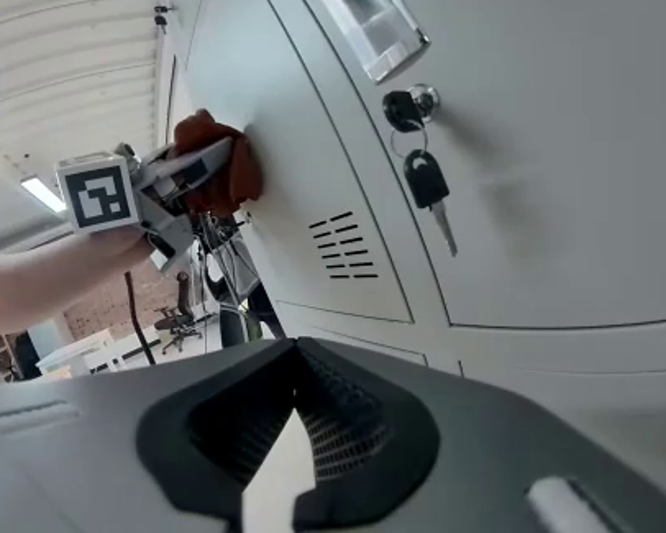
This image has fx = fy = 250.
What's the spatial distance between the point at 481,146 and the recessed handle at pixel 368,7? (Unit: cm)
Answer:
Estimated: 10.3 centimetres.
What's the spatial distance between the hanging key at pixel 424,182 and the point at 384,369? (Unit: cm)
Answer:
Estimated: 7.8 centimetres.
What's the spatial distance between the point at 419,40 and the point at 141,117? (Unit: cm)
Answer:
Estimated: 338.2 centimetres.
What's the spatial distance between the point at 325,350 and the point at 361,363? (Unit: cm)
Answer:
Estimated: 1.6 centimetres.
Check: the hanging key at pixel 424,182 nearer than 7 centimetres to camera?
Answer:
No.
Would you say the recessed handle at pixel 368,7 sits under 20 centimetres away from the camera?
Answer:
Yes.
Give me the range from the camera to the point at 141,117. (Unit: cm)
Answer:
Maybe 203.9 centimetres.
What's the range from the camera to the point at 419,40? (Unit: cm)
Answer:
I'd say 9.4 centimetres.
